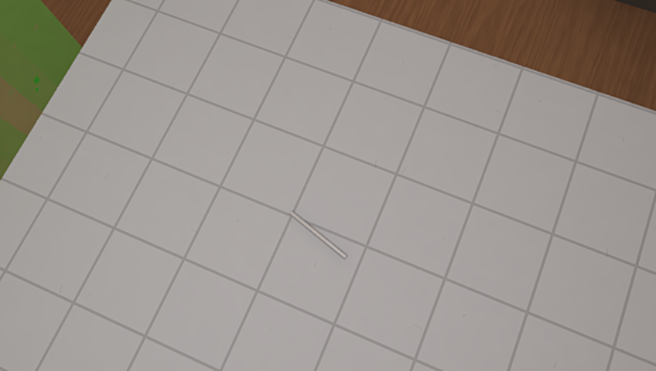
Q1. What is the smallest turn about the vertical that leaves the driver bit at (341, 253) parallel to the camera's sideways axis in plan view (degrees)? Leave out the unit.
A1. 40

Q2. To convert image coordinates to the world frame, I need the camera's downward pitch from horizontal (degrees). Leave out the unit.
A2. 72

